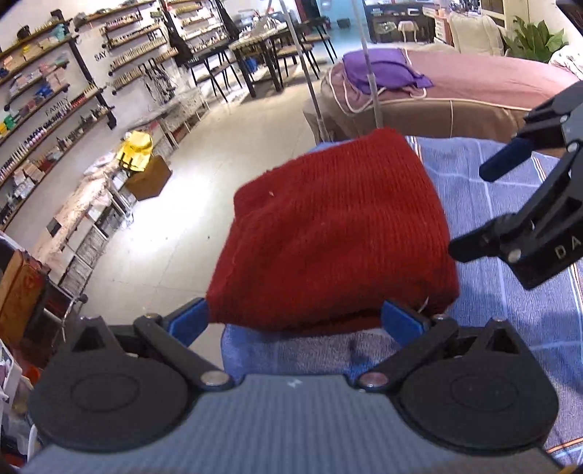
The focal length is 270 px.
**Please report the distance between the lens and the tiled floor at (226,146). Use a full sentence.**
The distance from the camera to the tiled floor at (226,146) is 2.17 m.

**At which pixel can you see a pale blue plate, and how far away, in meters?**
I can't see the pale blue plate here.

